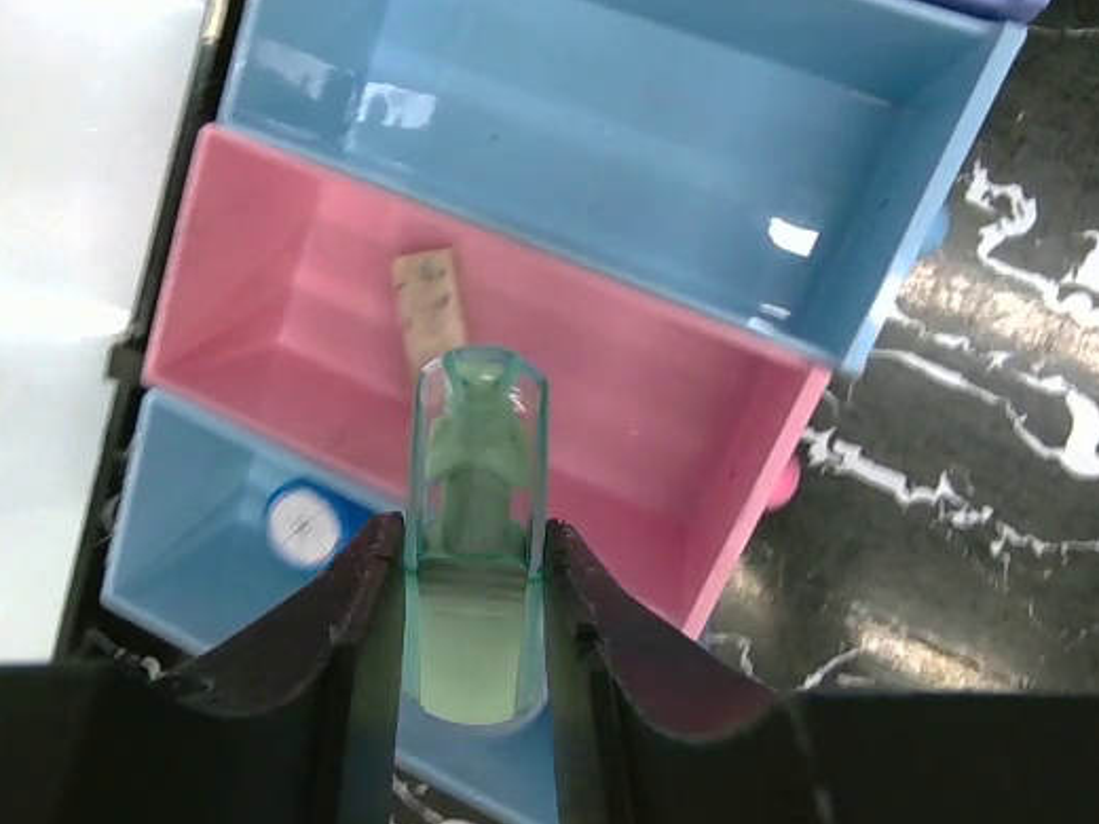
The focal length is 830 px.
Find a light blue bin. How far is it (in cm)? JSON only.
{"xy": [732, 127], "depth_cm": 24.1}
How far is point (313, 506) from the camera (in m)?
0.23
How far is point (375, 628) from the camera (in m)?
0.09
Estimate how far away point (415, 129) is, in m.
0.27
